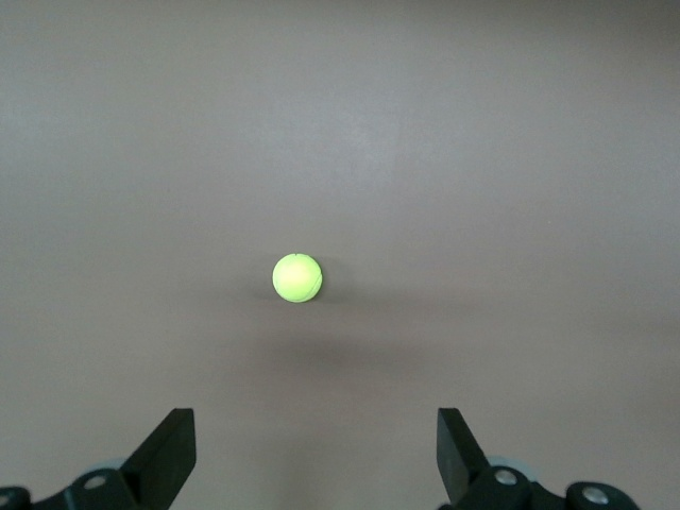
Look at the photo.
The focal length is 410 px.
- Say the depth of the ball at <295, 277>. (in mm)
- 533 mm
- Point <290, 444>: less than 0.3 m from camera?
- no
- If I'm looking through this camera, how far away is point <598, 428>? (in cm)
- 59.6 cm
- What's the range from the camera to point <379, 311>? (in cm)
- 58.5 cm
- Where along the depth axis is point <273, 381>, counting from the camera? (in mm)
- 604 mm
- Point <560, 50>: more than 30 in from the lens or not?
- no
